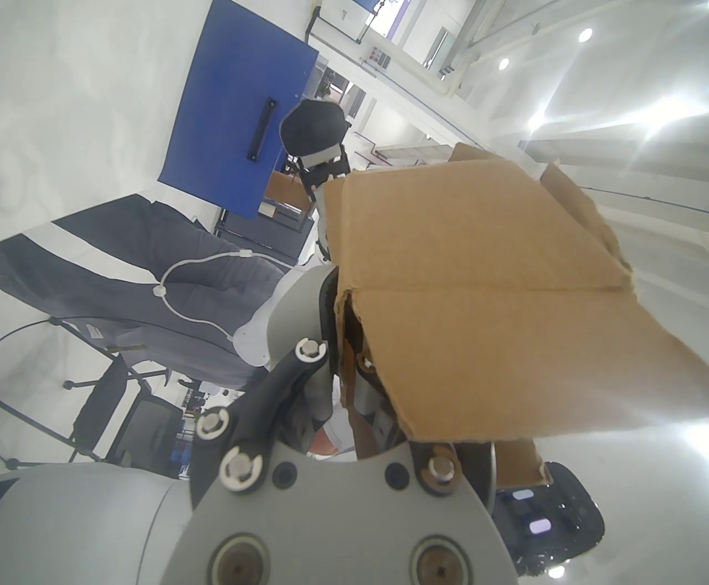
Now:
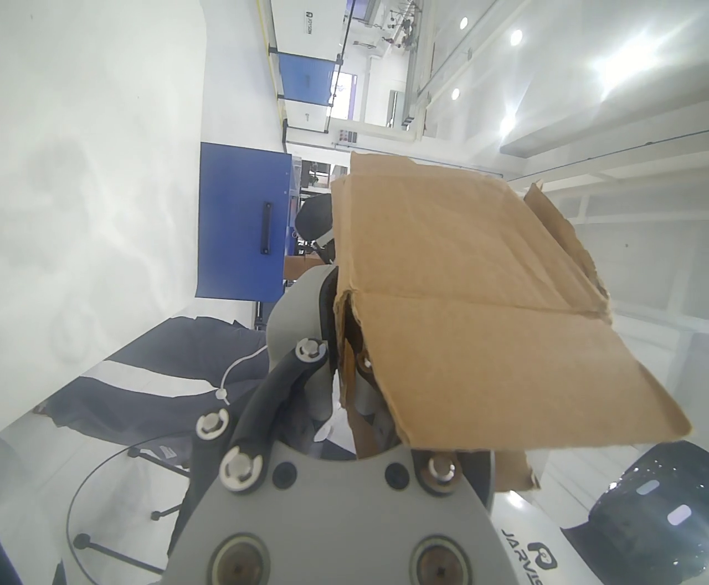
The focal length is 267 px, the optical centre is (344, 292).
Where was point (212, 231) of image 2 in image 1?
[197, 109]
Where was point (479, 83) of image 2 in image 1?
[531, 65]
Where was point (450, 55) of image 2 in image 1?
[516, 20]
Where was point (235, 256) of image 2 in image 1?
[217, 149]
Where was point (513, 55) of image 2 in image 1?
[574, 51]
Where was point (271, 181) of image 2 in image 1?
[284, 75]
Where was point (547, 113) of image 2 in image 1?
[576, 127]
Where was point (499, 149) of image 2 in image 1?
[518, 143]
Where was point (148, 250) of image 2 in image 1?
[113, 106]
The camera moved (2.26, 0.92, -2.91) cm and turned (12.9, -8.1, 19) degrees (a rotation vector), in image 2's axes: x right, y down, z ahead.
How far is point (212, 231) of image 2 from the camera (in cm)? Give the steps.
Match in image 1: (197, 109)
Lens distortion: too large to triangulate
Depth by eye: about 67.2 cm
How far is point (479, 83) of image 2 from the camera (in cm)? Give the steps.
Match in image 1: (531, 65)
Lens distortion: too large to triangulate
Depth by eye: about 509.3 cm
